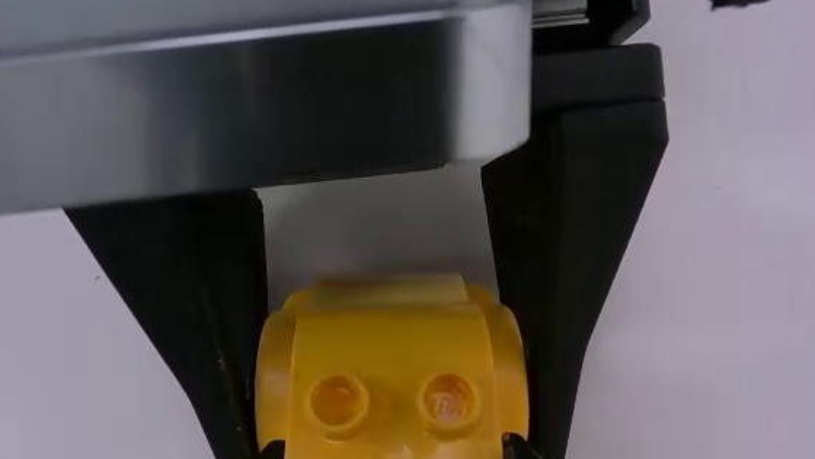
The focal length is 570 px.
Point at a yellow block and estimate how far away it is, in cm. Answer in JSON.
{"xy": [392, 379], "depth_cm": 8.8}
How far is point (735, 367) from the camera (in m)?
0.14
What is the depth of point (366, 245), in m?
0.16
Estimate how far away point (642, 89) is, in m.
0.08
